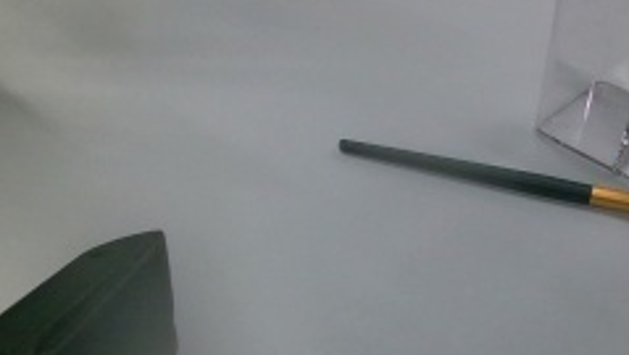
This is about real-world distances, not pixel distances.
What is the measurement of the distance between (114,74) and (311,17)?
116mm

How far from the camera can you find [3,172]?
275 mm

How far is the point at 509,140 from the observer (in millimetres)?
248

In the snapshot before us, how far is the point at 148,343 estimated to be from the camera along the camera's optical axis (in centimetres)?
8.5

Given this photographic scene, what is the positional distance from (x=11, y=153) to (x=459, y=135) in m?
0.206

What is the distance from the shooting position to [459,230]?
0.701 ft

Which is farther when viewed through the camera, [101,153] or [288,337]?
[101,153]

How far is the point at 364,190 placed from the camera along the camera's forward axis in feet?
0.774

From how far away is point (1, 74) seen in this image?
339 millimetres

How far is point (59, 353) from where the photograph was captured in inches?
2.51

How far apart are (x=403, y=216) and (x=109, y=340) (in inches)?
6.31

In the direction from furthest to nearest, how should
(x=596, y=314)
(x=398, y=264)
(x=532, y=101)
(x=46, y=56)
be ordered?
(x=46, y=56) > (x=532, y=101) > (x=398, y=264) > (x=596, y=314)

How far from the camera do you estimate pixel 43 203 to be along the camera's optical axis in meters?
0.255

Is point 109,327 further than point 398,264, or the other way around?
point 398,264

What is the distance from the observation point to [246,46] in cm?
33.5

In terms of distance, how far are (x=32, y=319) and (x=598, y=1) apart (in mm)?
199

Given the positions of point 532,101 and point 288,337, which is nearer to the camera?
point 288,337

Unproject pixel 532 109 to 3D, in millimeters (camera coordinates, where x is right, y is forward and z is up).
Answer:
(104, 262, 33)

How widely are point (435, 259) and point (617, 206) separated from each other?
7.5cm

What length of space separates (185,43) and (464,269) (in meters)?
0.220

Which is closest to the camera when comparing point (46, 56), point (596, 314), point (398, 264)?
point (596, 314)

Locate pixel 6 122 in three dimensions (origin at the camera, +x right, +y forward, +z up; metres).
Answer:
(-0.149, 0.304, 0.026)

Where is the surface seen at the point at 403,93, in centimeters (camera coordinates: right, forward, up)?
(4.5, 28.4, 4.2)
